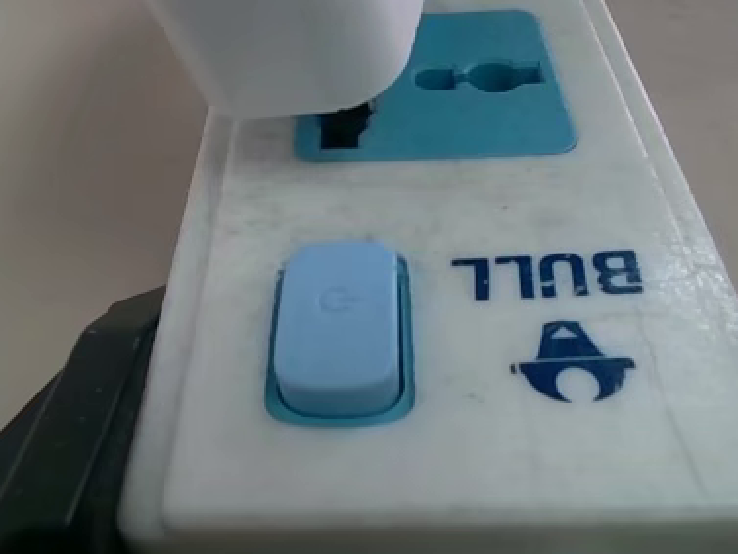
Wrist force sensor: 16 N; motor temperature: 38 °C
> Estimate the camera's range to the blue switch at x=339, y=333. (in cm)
6.8 cm.
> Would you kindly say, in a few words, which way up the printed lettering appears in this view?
Upside down
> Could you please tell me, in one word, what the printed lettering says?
BULL
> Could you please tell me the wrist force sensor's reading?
16 N
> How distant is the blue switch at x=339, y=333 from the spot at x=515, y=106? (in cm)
4.2 cm.
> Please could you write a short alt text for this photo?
Close-up of a white power strip with a blue switch
